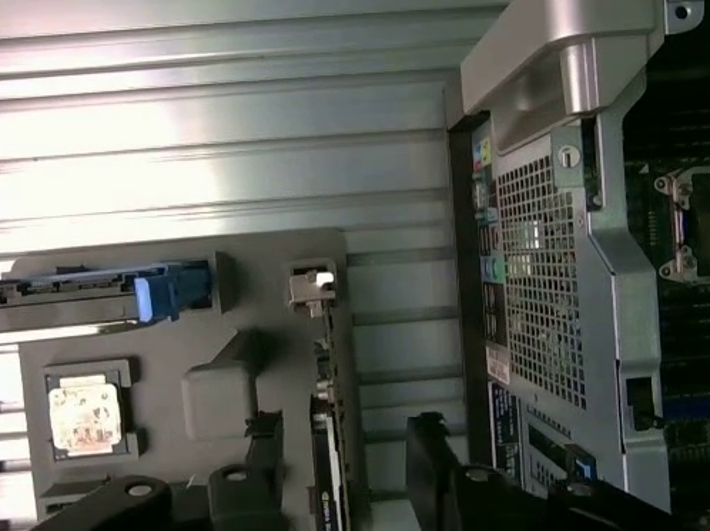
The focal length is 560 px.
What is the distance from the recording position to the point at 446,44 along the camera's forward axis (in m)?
0.373

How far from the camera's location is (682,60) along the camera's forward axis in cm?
33.8

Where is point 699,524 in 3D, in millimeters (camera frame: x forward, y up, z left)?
(370, -165, -218)

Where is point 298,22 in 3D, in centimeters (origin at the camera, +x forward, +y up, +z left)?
(36.6, 16.0, 3.7)

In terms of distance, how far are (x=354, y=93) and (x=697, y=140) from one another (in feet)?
0.725

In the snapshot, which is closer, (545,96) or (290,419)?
(545,96)

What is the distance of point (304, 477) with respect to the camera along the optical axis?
1.210ft

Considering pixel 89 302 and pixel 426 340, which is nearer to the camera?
pixel 89 302

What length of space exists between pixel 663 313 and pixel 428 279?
0.150 metres

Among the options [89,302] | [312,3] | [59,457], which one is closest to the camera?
[89,302]

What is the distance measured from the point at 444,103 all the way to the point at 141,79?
199mm

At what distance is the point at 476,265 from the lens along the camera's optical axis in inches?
14.24

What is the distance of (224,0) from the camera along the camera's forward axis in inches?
14.23

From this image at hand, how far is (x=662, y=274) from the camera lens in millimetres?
371

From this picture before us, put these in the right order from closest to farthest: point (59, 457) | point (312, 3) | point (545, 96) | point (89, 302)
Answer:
point (89, 302), point (545, 96), point (59, 457), point (312, 3)

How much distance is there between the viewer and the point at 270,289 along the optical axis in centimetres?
36.6

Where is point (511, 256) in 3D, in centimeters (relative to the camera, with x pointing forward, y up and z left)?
(31.3, 0.5, -8.5)

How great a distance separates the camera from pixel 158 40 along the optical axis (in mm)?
359

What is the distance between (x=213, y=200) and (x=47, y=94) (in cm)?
13.0

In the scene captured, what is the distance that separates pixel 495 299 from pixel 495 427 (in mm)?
88

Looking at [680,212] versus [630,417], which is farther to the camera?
[680,212]

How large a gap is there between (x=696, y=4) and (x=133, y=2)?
12.46 inches

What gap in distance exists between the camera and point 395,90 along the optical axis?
0.371 metres
